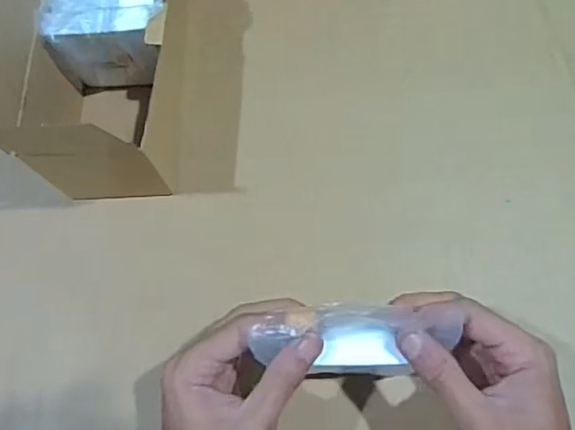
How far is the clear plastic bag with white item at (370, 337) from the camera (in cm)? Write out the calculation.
Edge pixels: (247, 341), (461, 341)
Real span ≈ 12.2 cm
Span in the image = 461 − 247 = 214 px
Focal length ≈ 550 px
Depth = focal length × real span / span in the image = 550 × 12.2 / 214 = 31.4 cm
